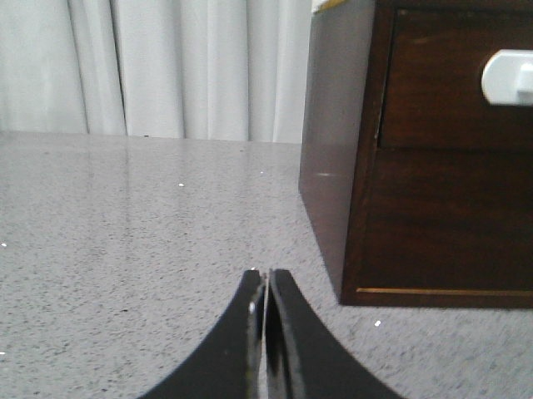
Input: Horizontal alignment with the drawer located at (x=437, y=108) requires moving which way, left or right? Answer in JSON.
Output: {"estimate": "right"}
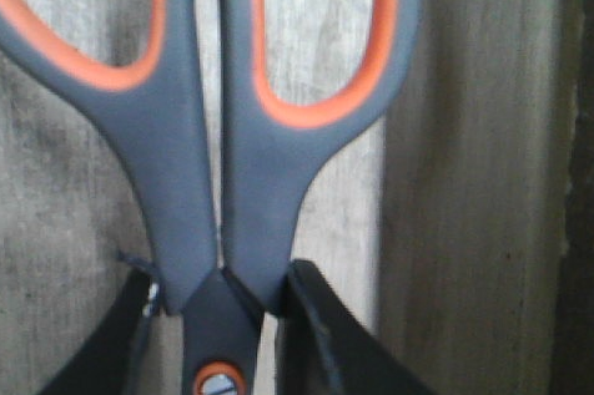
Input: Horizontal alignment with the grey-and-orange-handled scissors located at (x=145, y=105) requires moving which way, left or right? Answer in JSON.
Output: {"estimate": "left"}
